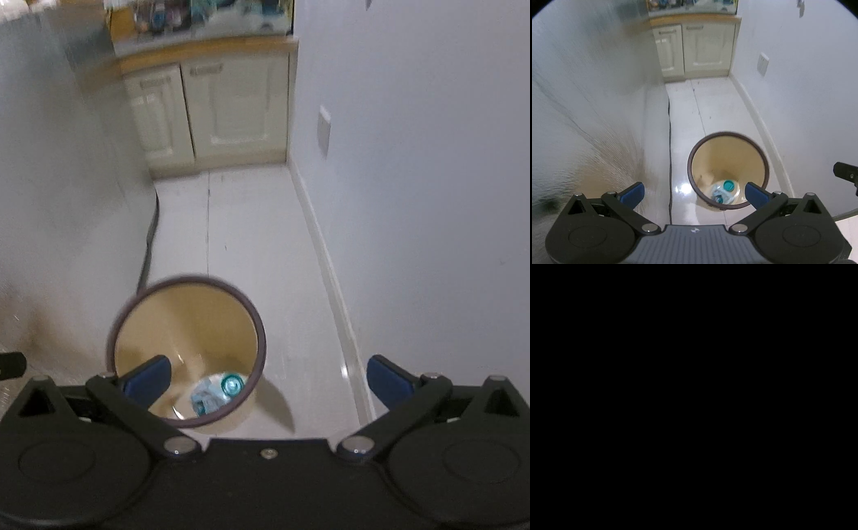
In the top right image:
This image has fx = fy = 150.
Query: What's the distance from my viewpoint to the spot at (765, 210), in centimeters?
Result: 7.2 centimeters
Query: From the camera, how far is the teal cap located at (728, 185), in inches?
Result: 25.8 inches
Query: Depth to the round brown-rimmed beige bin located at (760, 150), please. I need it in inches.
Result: 18.1 inches
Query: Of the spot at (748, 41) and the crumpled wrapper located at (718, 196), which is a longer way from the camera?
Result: the spot at (748, 41)
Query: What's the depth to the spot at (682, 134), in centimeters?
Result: 81.9 centimeters
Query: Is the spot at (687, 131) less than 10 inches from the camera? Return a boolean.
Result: false
